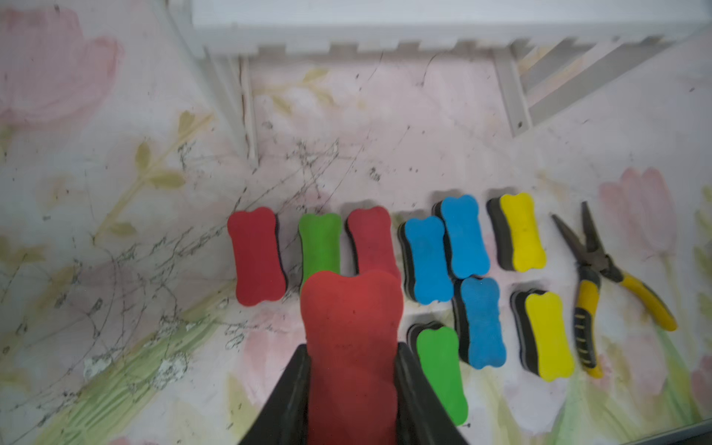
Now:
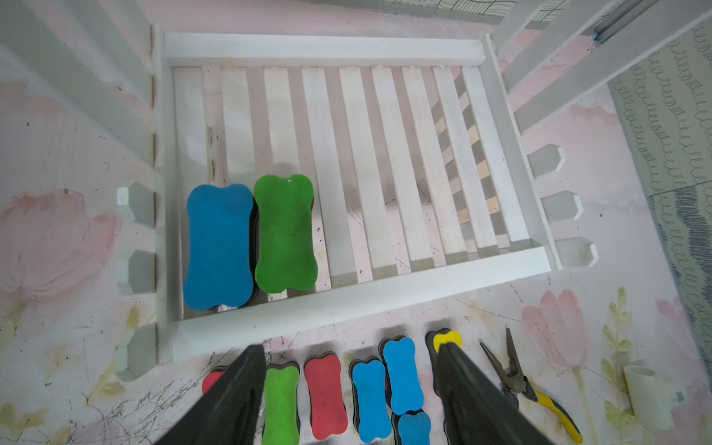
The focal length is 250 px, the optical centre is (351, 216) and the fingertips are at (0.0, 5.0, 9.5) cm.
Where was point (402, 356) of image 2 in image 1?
[463, 215]
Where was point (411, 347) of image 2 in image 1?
[474, 206]
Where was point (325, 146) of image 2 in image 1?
out of view
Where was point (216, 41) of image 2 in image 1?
out of view
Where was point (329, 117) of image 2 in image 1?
out of view
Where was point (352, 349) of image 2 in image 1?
[401, 210]
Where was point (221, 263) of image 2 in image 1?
out of view
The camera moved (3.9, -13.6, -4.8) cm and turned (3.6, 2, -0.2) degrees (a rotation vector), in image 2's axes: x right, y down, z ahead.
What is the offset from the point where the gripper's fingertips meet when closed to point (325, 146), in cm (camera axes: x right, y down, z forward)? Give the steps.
In image 1: out of view, so can't triangulate
Estimated depth ≈ 19.5 cm
Right of the camera ≈ -2.1 cm
Down from the camera ≈ -5.1 cm
From the fingertips = (right, down, depth) − fingertips = (-2.1, -5.1, 19.5) − (0.0, 5.0, 9.5) = (-2.1, -10.1, 10.0) cm
Would closing now pinch that exact spot? no
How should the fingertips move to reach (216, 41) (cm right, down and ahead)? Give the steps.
In image 1: out of view, so can't triangulate
Estimated depth ≈ 18.8 cm
Right of the camera ≈ -10.2 cm
Down from the camera ≈ -12.3 cm
From the fingertips = (right, down, depth) − fingertips = (-10.2, -12.3, 18.8) − (0.0, 5.0, 9.5) = (-10.2, -17.3, 9.3) cm
Would closing now pinch that exact spot? no
